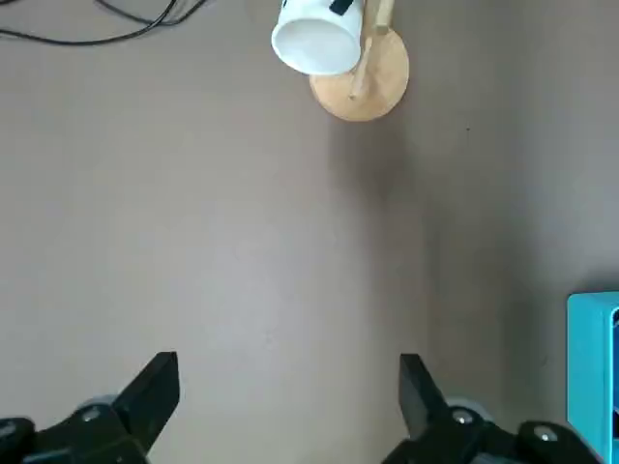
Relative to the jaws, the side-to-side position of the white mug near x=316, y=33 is 1 centimetre right.
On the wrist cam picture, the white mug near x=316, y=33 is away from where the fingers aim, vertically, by 22 centimetres up.
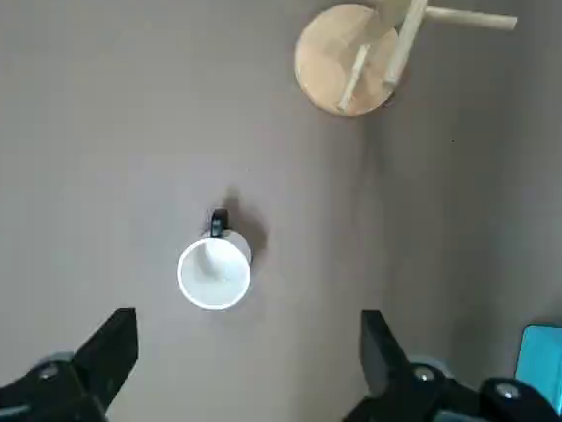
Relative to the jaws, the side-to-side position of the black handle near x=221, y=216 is 7 centimetres left.
